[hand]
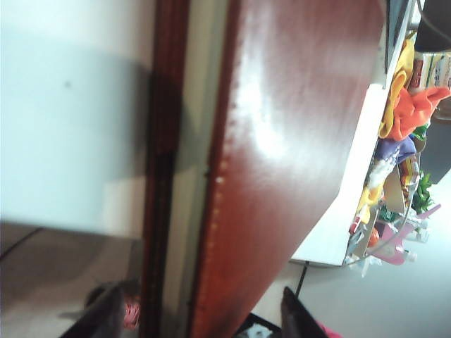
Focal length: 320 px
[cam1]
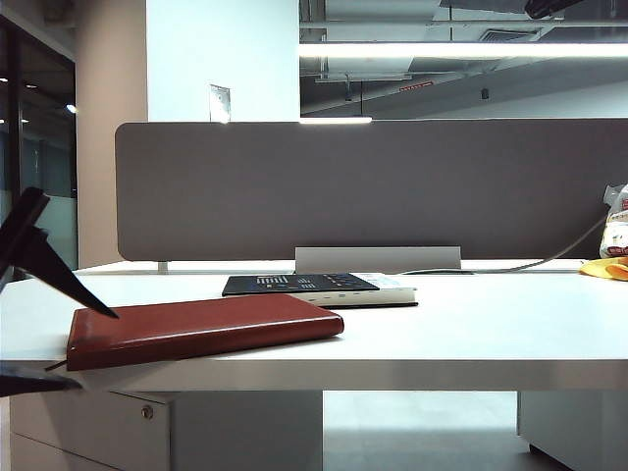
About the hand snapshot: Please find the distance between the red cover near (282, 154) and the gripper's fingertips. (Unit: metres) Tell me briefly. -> Measured at the fingertips, my distance to the red cover near (282, 154) is 0.050 m.
